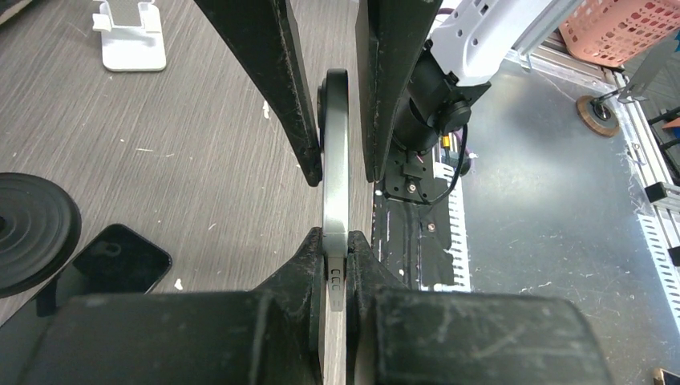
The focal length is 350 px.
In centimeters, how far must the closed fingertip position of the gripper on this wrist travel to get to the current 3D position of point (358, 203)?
27.8

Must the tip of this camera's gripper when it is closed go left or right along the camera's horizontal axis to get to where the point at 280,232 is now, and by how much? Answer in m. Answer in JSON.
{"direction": "left", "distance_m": 0.063}

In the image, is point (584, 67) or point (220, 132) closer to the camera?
point (220, 132)

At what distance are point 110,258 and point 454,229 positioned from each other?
383 millimetres

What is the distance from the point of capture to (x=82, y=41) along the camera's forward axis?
0.408m

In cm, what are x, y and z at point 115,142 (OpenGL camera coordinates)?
(-24.0, 5.6, -36.9)

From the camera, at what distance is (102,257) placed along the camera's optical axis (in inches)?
12.30

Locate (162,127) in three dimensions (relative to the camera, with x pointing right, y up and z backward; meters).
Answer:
(-0.201, 0.076, -0.391)

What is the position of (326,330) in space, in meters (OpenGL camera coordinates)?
(-0.003, -0.033, -0.086)

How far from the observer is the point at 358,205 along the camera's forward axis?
1.392ft

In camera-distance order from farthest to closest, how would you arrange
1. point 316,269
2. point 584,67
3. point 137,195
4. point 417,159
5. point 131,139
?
1. point 584,67
2. point 417,159
3. point 131,139
4. point 137,195
5. point 316,269

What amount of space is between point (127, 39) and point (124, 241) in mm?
253

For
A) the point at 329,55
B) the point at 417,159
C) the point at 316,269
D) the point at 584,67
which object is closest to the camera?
the point at 316,269

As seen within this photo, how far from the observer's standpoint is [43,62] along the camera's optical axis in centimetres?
38.2

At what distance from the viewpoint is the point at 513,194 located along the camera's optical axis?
0.508 metres

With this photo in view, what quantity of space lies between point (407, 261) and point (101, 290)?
1.014ft

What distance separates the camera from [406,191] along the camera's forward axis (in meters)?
0.444

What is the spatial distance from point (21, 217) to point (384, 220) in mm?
356

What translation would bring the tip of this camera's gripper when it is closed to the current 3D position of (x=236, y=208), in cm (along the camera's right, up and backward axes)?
(-11.0, 0.3, -22.8)

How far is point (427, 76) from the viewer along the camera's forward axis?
0.364m

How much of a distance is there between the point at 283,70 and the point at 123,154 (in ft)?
1.128

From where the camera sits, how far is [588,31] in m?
0.692

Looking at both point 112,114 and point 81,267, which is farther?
point 112,114

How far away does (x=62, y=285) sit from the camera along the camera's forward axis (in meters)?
0.294

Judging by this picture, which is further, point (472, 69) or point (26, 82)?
point (26, 82)

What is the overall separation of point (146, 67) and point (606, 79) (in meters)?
0.877

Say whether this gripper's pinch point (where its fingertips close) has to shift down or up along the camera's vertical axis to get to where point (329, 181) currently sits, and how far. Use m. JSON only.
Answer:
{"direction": "up", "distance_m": 0.022}
